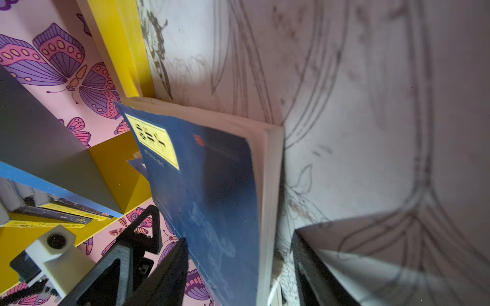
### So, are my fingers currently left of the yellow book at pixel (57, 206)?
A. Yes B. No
B

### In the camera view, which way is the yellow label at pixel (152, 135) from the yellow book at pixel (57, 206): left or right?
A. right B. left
A

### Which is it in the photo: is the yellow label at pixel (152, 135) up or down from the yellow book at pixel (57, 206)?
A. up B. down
A

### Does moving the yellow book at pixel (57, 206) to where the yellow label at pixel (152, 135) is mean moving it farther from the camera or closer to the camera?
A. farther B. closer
B

